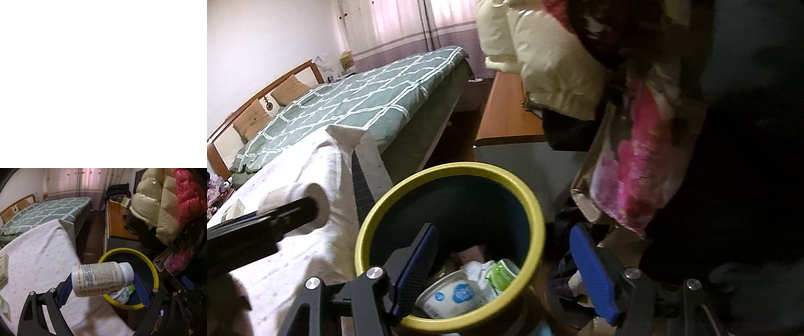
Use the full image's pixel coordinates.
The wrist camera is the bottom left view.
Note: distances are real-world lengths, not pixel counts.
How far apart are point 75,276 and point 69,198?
91.85 inches

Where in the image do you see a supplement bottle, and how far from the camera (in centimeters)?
(102, 279), 9.1 centimeters

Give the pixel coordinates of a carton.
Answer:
(3, 268)

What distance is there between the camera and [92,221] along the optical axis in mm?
2124

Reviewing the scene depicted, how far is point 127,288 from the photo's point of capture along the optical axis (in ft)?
1.096

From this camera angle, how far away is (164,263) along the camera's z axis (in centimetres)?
28.3

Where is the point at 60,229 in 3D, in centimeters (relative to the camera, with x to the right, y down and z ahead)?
(-17.6, -9.9, 28.2)

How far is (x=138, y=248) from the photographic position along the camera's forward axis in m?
0.670

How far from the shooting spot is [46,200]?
6.461 ft

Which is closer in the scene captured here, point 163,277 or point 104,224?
point 163,277

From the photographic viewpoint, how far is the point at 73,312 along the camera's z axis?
0.119 meters

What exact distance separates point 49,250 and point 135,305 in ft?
1.011

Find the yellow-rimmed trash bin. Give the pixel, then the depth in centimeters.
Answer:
(155,271), 26.1 centimeters

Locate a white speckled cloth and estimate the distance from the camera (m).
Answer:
[38,258], 0.185 m

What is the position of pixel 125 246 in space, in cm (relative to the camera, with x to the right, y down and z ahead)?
(19.2, -6.2, 66.0)

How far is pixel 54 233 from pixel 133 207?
402 millimetres

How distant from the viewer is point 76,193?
2.036 meters

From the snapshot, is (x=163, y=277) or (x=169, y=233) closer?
(x=169, y=233)

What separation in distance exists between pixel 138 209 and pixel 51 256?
399 millimetres

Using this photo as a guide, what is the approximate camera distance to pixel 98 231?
1789 millimetres

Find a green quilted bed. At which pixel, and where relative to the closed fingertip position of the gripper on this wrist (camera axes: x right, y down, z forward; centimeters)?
[45,213], offset (-91.1, -66.9, 76.6)

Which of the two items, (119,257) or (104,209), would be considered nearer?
(119,257)
